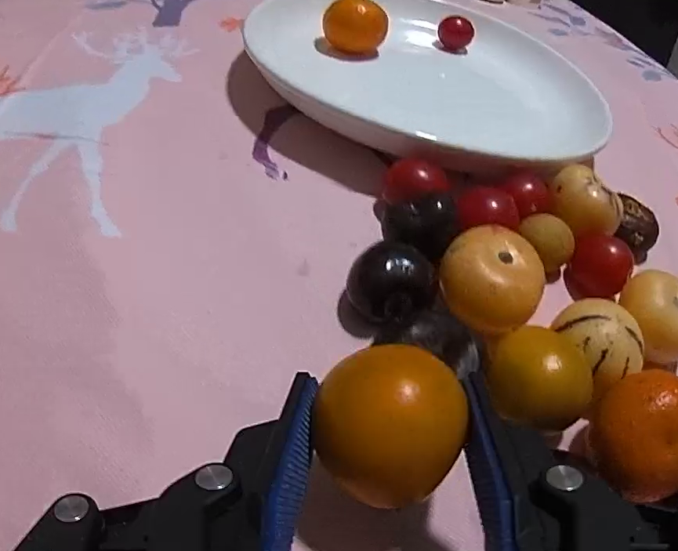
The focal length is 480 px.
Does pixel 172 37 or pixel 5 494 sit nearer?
pixel 5 494

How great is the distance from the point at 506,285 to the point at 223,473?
0.402ft

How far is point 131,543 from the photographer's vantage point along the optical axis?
6.8 cm

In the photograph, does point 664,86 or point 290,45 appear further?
point 664,86

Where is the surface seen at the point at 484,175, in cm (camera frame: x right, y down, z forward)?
(7.3, -5.1, 23.3)

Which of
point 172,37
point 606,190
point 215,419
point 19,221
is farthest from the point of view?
point 172,37

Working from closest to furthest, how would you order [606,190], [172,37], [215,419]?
1. [215,419]
2. [606,190]
3. [172,37]

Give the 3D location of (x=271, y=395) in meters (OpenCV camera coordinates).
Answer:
(-0.022, 0.039, 0.154)

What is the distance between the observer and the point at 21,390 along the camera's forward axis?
0.438ft

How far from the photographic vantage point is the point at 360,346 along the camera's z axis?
0.172 metres

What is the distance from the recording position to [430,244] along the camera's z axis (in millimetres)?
189

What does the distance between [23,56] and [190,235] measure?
0.251 meters

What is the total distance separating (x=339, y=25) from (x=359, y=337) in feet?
0.766

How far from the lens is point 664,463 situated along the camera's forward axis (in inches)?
4.59

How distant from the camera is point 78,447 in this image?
127 millimetres

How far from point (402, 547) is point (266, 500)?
0.228 feet

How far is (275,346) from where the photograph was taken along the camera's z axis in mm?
167

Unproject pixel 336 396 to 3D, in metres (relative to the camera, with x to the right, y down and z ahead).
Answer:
(-0.001, 0.027, 0.104)

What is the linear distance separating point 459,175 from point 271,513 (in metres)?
0.203

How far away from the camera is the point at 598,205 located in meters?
0.204

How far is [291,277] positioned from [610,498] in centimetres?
14.4

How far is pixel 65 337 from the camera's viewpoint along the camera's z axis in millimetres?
151

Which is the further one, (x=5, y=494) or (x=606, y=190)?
(x=606, y=190)
